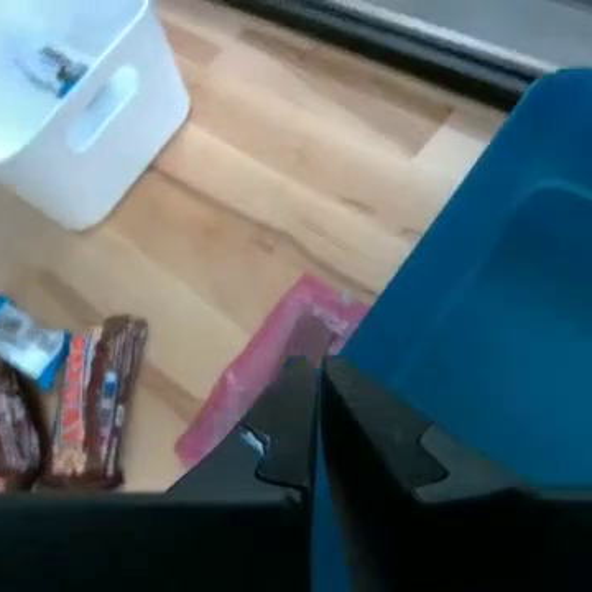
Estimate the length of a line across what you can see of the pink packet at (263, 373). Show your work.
Real size ~ 11.4 cm
Endpoints: (183, 461), (339, 293)
Size in pixels = sqrt((339 - 183)**2 + (461 - 293)**2) = 229 px
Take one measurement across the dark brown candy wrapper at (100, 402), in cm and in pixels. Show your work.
Real size ~ 3.2 cm
Endpoints: (61, 396), (126, 407)
Size in pixels = sqrt((126 - 61)**2 + (407 - 396)**2) = 66 px
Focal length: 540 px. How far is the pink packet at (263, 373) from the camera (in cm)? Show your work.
Distance from the camera = focal length * real size / size in pixels = 540 * 11.4 / 229 = 26.9 cm
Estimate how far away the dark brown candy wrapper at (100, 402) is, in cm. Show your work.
Distance from the camera = focal length * real size / size in pixels = 540 * 3.2 / 66 = 26.2 cm
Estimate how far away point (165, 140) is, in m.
0.350
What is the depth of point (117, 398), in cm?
26.7
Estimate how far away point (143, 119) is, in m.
0.326
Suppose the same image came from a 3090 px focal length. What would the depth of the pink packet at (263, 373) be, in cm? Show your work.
Distance from the camera = focal length * real size / size in pixels = 3090 * 11.4 / 229 = 153.8 cm
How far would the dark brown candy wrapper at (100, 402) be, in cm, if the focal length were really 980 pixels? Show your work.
Distance from the camera = focal length * real size / size in pixels = 980 * 3.2 / 66 = 47.5 cm
